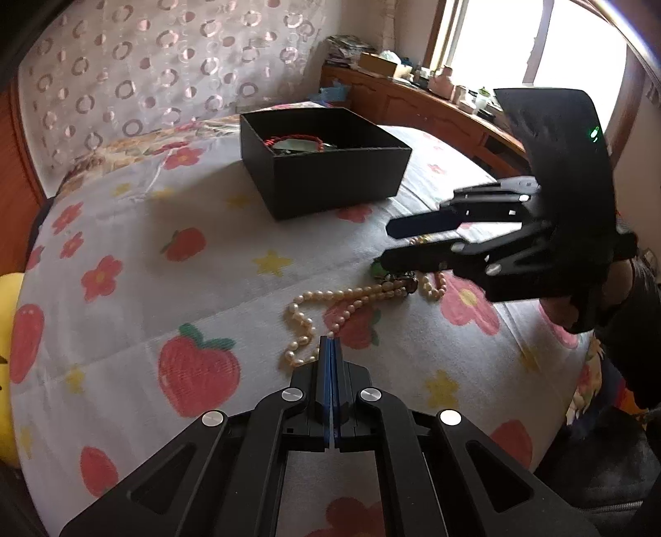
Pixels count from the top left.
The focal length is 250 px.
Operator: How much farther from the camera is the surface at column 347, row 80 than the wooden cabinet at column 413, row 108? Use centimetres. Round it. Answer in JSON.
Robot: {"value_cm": 27}
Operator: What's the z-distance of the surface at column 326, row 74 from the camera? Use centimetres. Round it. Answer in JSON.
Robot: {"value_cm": 162}
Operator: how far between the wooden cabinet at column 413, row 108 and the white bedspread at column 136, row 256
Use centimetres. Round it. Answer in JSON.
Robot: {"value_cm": 164}
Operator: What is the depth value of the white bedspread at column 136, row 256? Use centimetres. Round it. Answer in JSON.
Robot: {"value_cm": 15}
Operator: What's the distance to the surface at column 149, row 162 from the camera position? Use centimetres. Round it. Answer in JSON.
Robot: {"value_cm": 24}
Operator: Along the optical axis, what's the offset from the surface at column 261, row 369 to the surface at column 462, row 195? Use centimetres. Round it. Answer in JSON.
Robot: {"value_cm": 4}
